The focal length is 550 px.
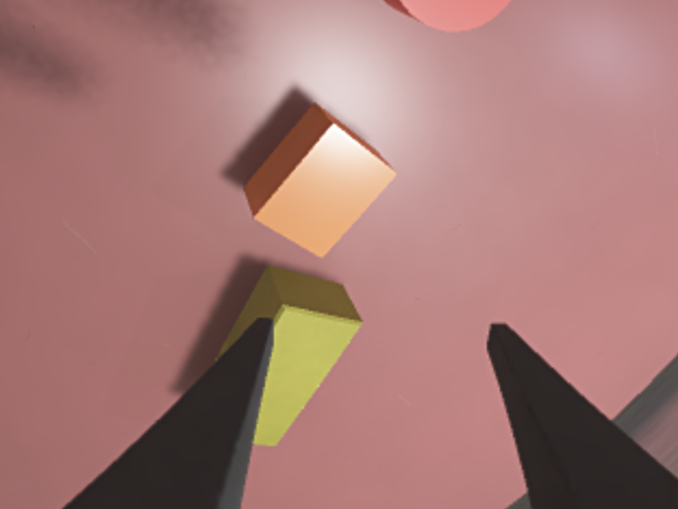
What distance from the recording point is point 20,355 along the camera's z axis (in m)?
0.231

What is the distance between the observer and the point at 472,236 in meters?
0.275

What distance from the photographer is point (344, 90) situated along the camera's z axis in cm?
20.7

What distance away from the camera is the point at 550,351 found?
1.210 feet

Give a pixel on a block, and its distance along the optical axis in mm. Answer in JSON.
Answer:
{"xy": [318, 181], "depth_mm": 200}
